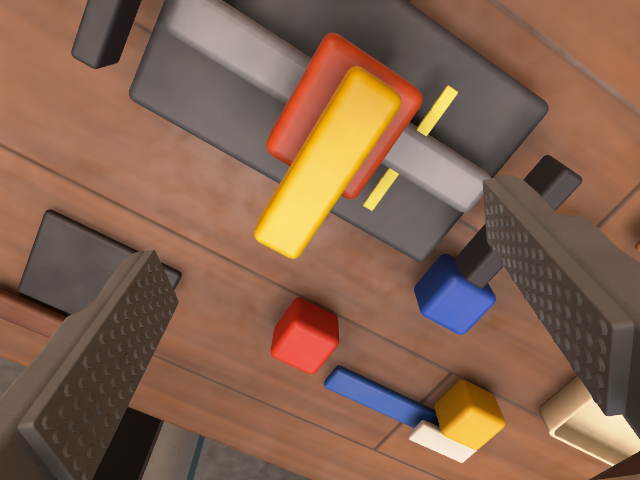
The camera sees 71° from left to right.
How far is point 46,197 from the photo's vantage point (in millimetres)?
351

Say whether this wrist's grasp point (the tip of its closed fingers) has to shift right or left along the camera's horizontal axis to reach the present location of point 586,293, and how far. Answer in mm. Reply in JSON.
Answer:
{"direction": "right", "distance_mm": 48}

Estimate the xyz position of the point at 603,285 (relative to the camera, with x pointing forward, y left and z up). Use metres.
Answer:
(0.081, -0.051, -0.008)

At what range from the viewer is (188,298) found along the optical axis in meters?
0.394

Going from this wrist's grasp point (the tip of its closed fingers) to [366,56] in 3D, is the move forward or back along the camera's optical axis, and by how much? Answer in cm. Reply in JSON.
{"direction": "forward", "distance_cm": 7.7}

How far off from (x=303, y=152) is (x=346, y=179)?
2.4 cm

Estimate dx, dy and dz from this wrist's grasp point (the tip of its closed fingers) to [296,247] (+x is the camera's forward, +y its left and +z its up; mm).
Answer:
(90, 12, -2)

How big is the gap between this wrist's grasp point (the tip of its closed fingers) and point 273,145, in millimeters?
111

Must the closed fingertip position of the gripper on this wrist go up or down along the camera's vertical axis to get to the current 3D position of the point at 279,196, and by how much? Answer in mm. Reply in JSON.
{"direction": "up", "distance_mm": 24}

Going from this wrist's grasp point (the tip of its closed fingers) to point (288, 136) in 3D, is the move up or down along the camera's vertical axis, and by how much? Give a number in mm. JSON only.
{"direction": "up", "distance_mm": 57}

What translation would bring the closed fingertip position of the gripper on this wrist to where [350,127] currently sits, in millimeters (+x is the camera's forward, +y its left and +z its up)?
(61, -14, 53)

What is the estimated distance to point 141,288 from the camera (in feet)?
0.441

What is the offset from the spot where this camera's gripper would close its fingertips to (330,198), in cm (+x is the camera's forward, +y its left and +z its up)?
(7.7, -0.5, 2.2)

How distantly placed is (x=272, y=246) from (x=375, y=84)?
0.312ft

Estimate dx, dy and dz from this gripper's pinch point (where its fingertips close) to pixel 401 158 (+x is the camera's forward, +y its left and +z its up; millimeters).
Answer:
(135, -51, 53)

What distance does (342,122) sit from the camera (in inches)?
8.10

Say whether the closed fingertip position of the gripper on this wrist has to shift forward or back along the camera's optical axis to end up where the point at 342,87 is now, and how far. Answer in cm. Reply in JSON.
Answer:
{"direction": "forward", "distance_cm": 5.6}

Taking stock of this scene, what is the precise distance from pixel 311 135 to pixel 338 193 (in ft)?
0.101

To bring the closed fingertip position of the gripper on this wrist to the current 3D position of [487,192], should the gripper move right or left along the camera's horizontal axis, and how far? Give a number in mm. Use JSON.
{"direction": "right", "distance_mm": 49}

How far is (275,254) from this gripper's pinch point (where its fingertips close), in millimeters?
230
